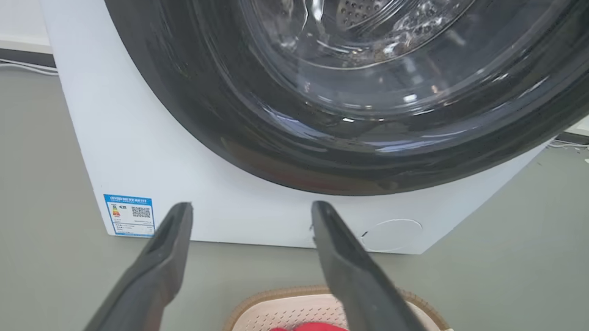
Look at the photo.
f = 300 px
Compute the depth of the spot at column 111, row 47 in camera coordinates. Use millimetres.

Depth: 243 millimetres.

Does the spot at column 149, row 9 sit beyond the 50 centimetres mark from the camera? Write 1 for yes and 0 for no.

0

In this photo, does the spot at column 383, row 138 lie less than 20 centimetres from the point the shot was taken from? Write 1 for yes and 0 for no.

0

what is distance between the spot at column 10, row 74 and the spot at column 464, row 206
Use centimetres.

Just about 100.2 centimetres.

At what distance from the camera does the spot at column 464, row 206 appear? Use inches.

Somewhere near 21.0 inches.

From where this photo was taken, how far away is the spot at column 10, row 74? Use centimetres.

About 60.7 centimetres.

